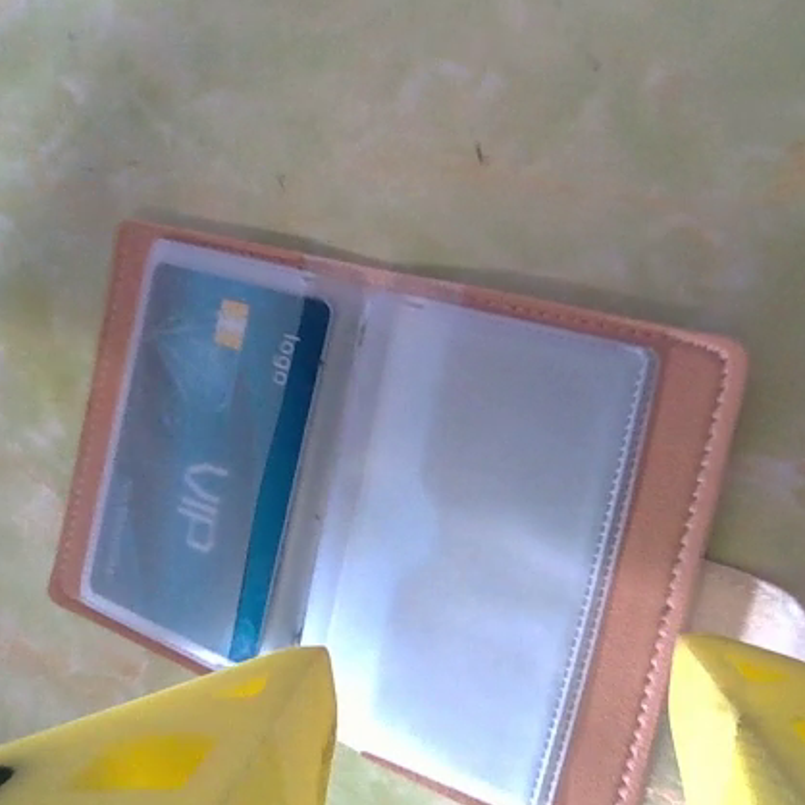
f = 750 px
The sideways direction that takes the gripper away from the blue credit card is right.
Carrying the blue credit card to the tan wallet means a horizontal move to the right in the frame.
